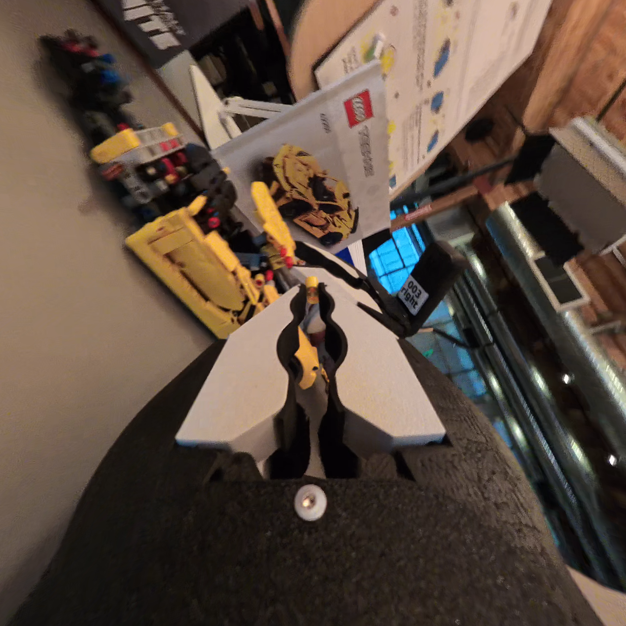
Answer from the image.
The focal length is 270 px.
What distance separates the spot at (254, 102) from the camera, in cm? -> 35.4
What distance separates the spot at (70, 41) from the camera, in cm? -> 13.8
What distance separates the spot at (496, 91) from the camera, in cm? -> 382.0
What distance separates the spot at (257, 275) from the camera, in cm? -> 19.2
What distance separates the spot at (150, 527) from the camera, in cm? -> 4.7
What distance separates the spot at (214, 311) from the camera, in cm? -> 17.4
